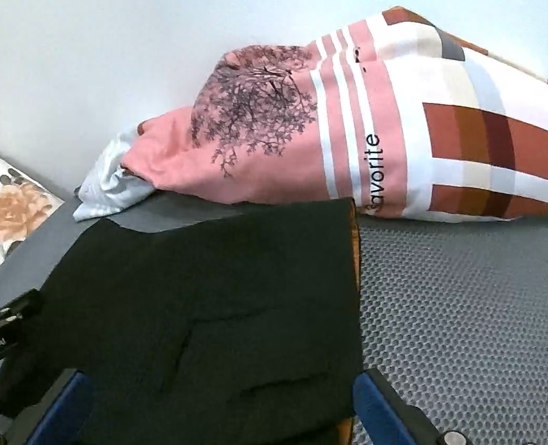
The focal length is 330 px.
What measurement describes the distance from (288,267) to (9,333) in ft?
0.604

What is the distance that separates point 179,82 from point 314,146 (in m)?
0.297

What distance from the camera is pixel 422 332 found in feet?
0.680

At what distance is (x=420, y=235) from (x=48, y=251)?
48.1cm

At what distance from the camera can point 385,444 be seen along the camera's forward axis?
0.077 m

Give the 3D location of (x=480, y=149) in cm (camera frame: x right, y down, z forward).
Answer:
(18.9, -7.4, 24.9)

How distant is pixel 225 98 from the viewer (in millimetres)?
348

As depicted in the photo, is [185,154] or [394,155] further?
[185,154]

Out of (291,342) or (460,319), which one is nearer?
(291,342)

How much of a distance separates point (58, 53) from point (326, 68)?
49.5cm

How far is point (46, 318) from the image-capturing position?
231 millimetres

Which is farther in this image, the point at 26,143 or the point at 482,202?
the point at 26,143

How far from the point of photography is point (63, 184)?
0.643m

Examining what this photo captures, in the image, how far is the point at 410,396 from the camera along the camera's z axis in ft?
0.559

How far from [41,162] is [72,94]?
221 millimetres

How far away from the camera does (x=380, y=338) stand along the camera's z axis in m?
0.210

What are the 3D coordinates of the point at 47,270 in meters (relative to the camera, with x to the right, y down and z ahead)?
(-0.295, 0.054, 0.351)

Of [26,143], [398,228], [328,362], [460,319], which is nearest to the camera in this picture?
[328,362]

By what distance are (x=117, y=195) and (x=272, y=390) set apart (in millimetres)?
378

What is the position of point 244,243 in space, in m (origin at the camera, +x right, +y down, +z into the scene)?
(-0.022, 0.016, 0.240)

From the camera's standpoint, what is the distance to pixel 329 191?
305 millimetres

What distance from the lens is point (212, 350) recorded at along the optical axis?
0.181 m

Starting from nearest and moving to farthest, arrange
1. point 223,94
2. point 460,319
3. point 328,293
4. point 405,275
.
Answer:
point 328,293 → point 460,319 → point 405,275 → point 223,94
